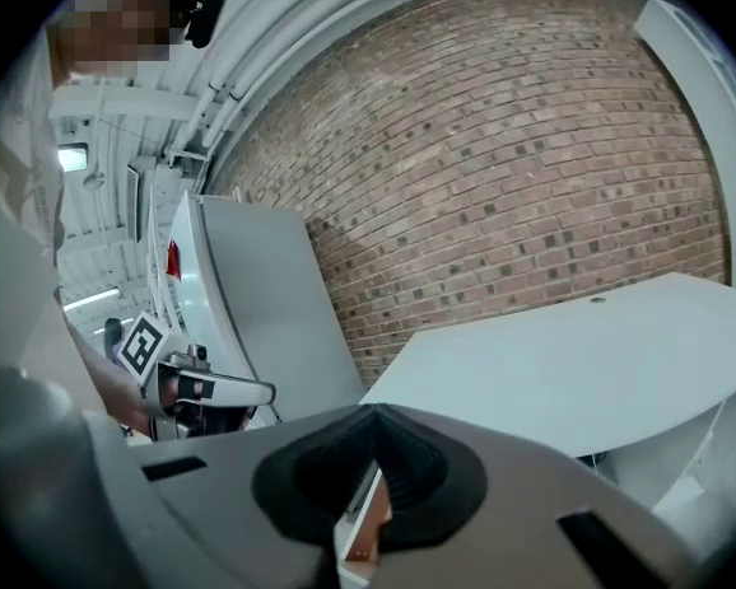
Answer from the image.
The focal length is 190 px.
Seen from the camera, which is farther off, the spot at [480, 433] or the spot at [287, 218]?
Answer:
The spot at [287, 218].
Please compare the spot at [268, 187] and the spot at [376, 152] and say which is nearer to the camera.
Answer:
The spot at [376, 152].
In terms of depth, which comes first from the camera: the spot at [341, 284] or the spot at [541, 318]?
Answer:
The spot at [541, 318].
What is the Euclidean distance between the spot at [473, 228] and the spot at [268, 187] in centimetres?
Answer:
Around 127.5 cm.
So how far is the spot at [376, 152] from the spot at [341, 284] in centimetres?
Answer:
Around 66.9 cm.
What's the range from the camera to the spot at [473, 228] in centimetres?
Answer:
Around 67.2 cm.
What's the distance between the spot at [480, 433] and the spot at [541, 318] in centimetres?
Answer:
Around 72.1 cm.
